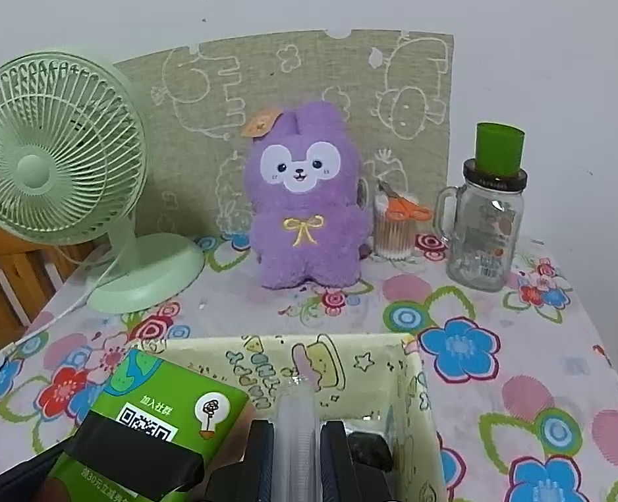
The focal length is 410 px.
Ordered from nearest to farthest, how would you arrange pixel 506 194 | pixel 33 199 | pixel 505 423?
pixel 505 423 < pixel 33 199 < pixel 506 194

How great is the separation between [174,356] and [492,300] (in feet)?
1.146

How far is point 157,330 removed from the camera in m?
0.426

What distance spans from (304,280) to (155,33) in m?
0.387

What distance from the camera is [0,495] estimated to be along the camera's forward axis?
0.259 feet

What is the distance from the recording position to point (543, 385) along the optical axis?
12.58 inches

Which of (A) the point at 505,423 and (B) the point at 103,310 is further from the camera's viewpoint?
(B) the point at 103,310

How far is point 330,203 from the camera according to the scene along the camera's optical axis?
1.472 ft

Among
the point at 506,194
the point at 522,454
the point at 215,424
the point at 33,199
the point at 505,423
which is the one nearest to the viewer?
the point at 215,424

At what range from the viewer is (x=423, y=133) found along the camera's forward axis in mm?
506

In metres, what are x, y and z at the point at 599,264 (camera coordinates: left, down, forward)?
(-0.485, -0.003, 0.556)

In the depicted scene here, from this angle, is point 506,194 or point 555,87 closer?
point 506,194

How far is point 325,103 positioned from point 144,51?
255 millimetres

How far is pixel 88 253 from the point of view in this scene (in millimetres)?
616

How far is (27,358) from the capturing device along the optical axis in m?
0.396

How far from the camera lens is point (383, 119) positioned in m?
0.504

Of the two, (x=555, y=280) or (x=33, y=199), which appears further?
(x=555, y=280)

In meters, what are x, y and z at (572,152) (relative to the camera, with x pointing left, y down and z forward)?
(-0.371, -0.159, 0.482)

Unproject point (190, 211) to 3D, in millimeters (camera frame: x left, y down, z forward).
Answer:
(178, -63, 595)

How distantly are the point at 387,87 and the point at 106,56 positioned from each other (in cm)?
38.1

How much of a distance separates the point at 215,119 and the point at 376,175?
229mm

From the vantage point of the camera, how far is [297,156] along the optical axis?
17.99 inches

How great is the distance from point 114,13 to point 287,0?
0.765ft
